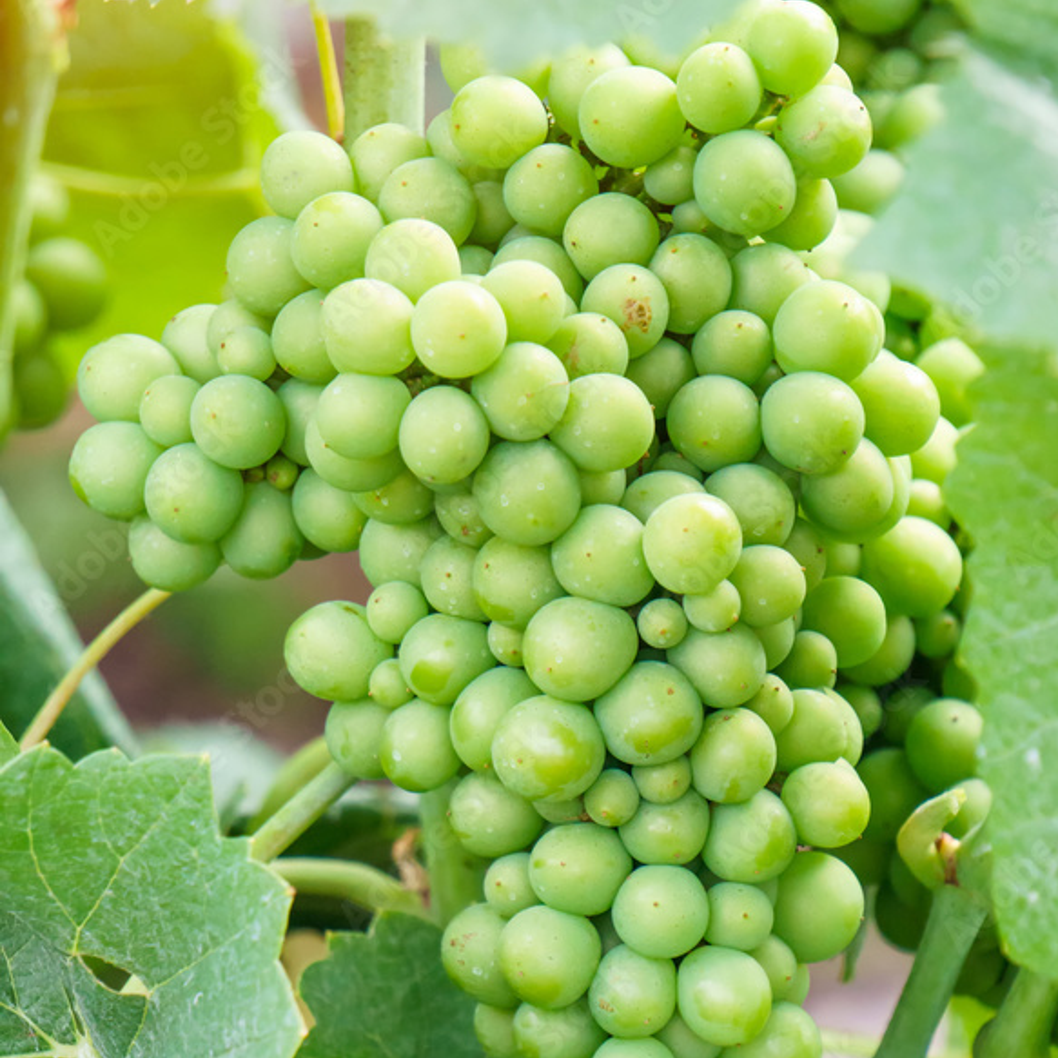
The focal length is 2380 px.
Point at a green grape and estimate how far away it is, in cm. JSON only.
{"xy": [817, 906], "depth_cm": 30.4}
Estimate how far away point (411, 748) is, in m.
0.300
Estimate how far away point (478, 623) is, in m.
0.300
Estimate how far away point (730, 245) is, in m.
0.295
